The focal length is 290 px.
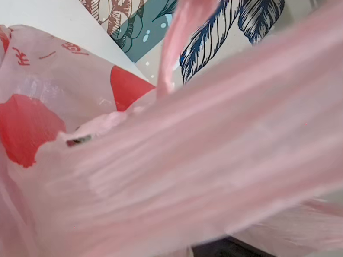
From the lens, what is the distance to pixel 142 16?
0.625m

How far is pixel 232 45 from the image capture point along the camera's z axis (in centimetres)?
72.5

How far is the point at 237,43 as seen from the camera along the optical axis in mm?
723

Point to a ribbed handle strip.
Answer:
(247, 107)

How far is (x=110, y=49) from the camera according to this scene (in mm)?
585
